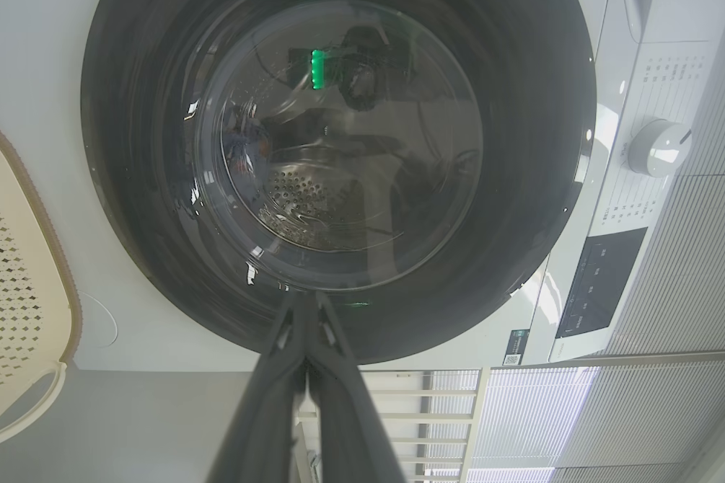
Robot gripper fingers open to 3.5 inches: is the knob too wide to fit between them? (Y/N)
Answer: N
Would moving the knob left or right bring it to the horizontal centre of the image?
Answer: left
